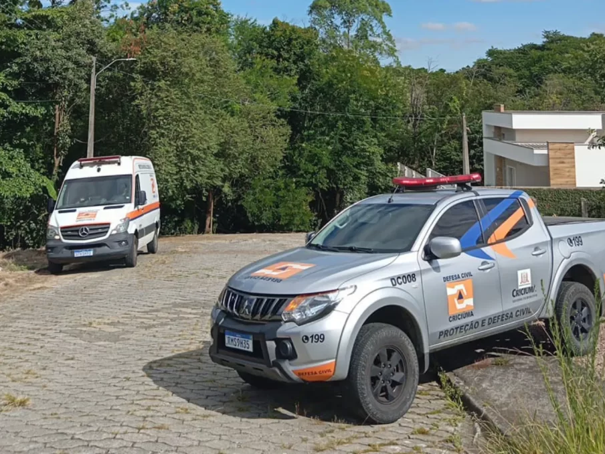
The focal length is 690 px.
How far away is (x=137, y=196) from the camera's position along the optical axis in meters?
16.9

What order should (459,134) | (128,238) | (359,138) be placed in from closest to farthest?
1. (128,238)
2. (359,138)
3. (459,134)

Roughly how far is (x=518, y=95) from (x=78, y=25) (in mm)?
47749

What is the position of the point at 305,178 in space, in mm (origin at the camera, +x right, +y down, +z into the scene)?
(191, -3076, 43470)

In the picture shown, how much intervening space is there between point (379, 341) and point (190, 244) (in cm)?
1904

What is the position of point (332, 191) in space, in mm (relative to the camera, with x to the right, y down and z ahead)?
(2032, -2443, 46792)

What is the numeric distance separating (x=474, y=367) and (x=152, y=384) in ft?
10.8

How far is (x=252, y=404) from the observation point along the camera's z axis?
6.18 metres

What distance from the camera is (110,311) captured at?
11.0 m

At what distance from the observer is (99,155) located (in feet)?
111

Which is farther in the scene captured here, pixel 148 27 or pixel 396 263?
pixel 148 27

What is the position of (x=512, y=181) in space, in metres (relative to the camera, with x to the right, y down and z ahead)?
(14.06, -3.02, 45.88)

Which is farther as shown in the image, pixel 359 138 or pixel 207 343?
pixel 359 138

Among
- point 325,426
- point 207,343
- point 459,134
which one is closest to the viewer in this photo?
point 325,426

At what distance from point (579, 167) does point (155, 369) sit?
1398 inches

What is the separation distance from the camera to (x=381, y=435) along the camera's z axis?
5.30 m

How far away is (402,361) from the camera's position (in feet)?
18.6

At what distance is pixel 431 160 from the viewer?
181ft

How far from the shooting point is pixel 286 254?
6554 mm

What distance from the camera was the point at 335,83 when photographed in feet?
145

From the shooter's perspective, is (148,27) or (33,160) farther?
(148,27)

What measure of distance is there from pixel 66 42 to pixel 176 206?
11.0m

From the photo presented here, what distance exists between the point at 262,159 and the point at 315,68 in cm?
1019
